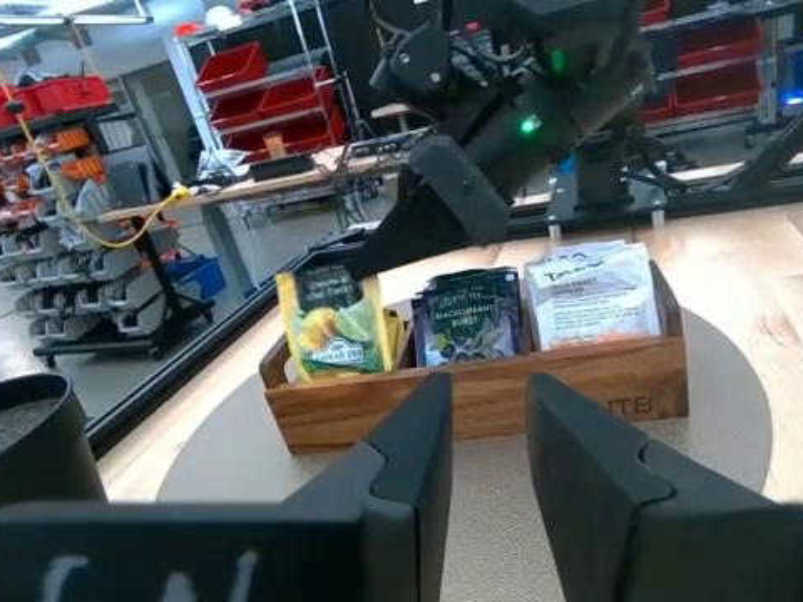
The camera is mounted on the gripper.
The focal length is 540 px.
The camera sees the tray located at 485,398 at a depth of 30 centimetres.
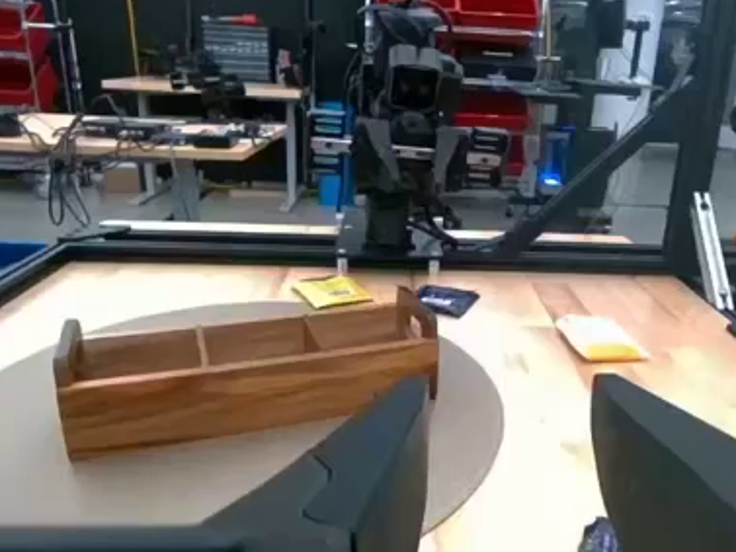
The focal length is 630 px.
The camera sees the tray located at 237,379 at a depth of 40 centimetres.
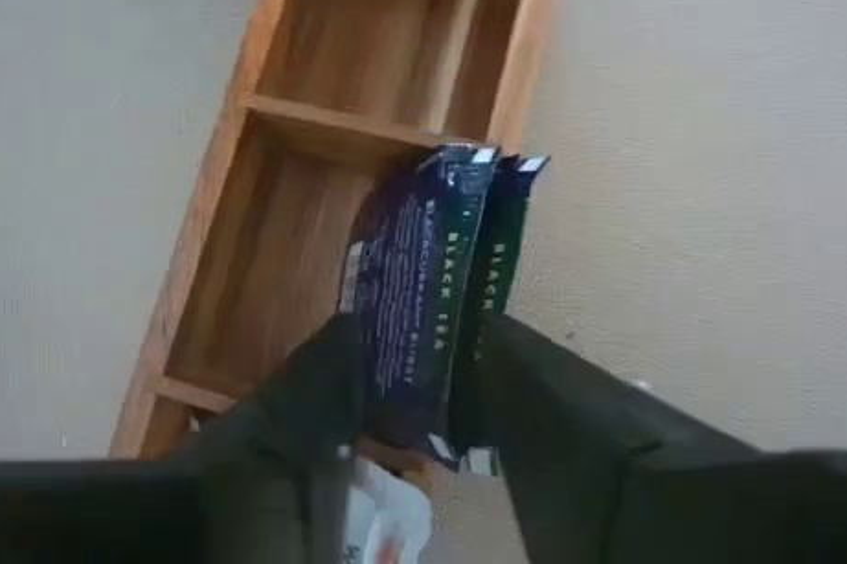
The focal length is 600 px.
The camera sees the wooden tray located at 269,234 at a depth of 19 centimetres.
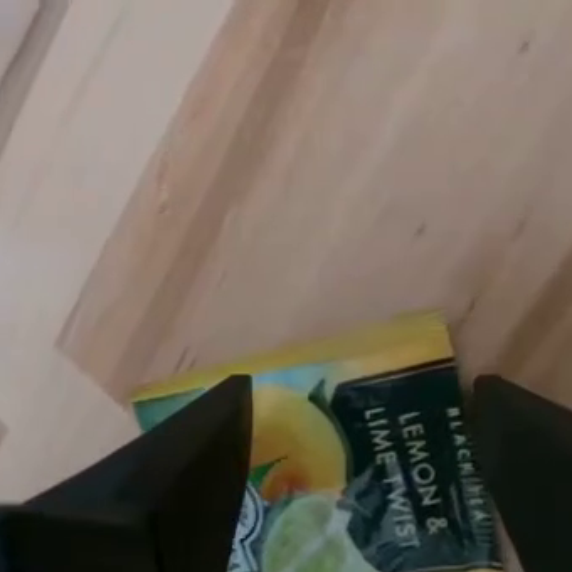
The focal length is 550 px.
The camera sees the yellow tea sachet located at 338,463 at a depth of 11 centimetres.
